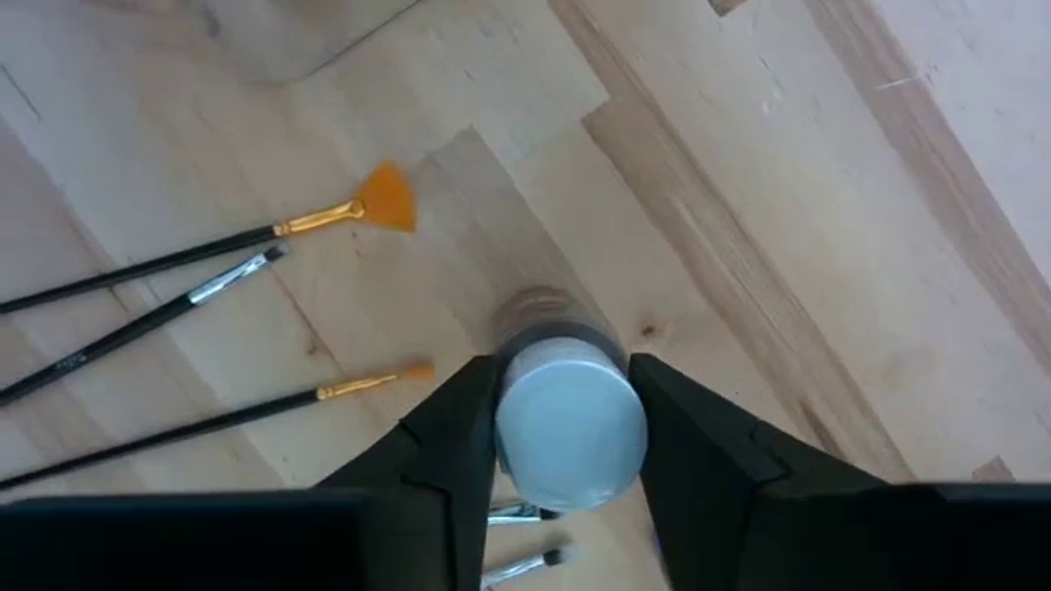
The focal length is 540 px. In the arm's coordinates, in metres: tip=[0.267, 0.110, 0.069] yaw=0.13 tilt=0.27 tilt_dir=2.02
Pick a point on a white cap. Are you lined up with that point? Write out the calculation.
White cap: at (570, 417)
Spot straight below the gripper: (573, 381)
Error right in the picture ≈ -0.001 m
Error up in the picture ≈ -0.001 m
Picture right, in the arm's axes = (cos(yaw), sin(yaw)) = (cos(0.13), sin(0.13)) = (0.992, 0.130)
Picture up, in the arm's axes = (-sin(yaw), cos(yaw)) = (-0.130, 0.992)
Move = error right * picture right + error up * picture up = -0.001 * (0.992, 0.130) + (-0.001) * (-0.130, 0.992) = (-0.001, -0.001) m
Goal = tip + move = (0.267, 0.110) + (-0.001, -0.001) = (0.266, 0.109) m
Length of the move = sqrt((-0.001)^2 + (-0.001)^2) = 0.001 m
Lined up (within 0.02 m)? 0.001 < 0.02, so yes
